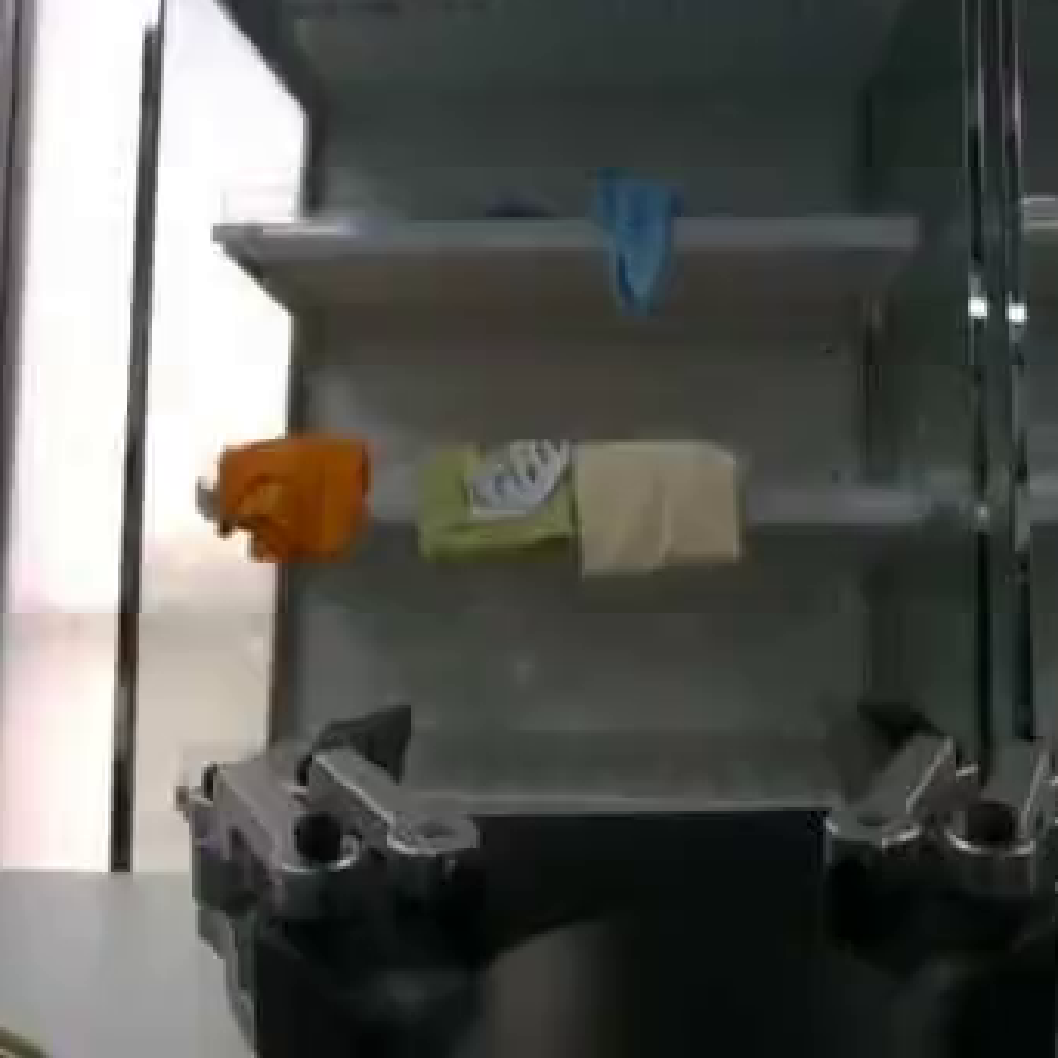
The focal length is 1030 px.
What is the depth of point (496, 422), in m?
1.631
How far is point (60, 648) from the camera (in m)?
1.905
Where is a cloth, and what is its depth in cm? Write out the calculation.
Position in the image: (657, 487)
Opposite edges: (580, 508), (740, 508)
Span in pixels = 740 - 580 = 160 px
Actual span ≈ 18.9 cm
Depth = focal length * actual span / span in pixels = 1030 * 18.9 / 160 = 121.7 cm
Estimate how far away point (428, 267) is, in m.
1.348
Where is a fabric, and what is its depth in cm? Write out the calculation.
Position in the image: (493, 490)
Opposite edges: (422, 505), (570, 492)
Span in pixels = sqrt((570 - 422)^2 + (505 - 492)^2) = 149 px
Actual span ≈ 17.8 cm
Depth = focal length * actual span / span in pixels = 1030 * 17.8 / 149 = 123.0 cm
